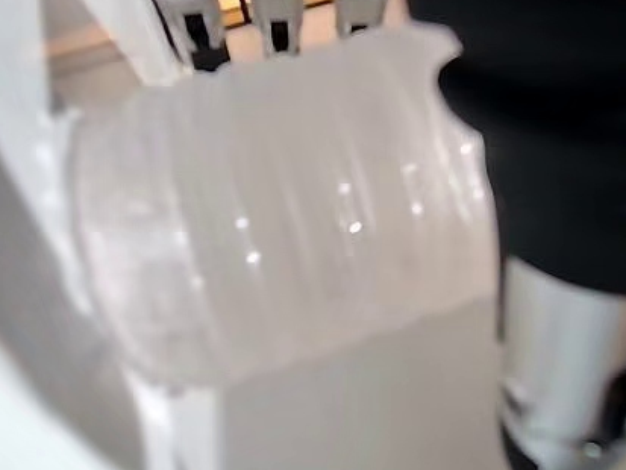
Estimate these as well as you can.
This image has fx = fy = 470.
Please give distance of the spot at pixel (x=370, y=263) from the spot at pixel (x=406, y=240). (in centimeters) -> About 0.9 cm, straight-line.
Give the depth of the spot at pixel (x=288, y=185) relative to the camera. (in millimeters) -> 94 mm.
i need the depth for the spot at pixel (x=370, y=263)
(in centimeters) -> 9.8 cm, roughly.
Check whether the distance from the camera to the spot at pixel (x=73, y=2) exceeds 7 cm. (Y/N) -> Y
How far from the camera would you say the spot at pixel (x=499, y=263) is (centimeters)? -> I'd estimate 7.3 cm.
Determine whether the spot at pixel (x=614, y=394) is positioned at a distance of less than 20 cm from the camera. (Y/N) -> Y
